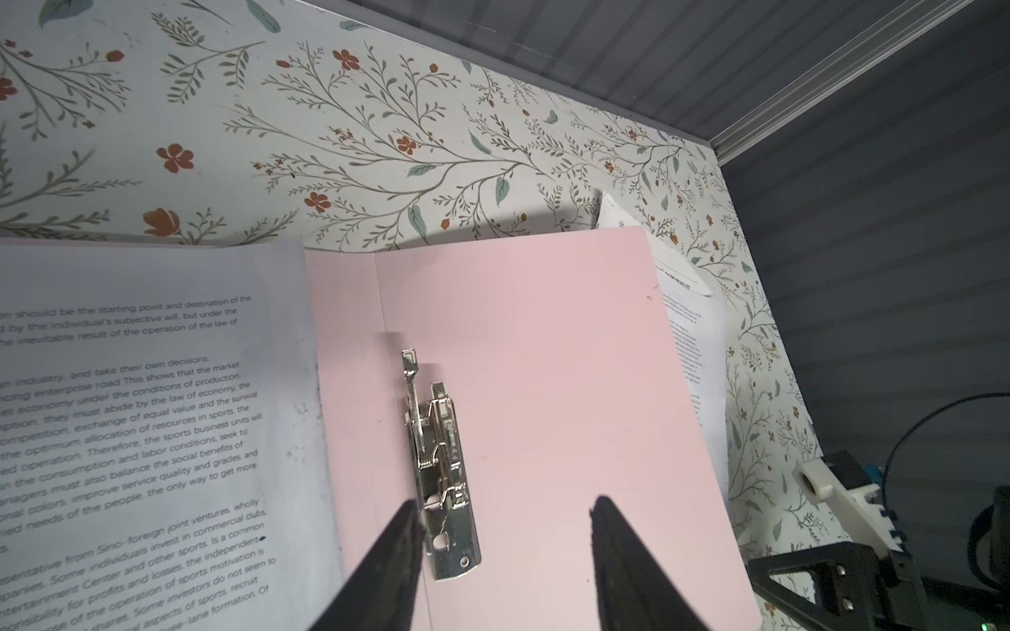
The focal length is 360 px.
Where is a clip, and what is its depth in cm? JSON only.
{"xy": [437, 464], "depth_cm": 22.4}
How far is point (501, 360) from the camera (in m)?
0.261
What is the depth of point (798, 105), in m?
0.581
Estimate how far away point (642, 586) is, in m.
0.065
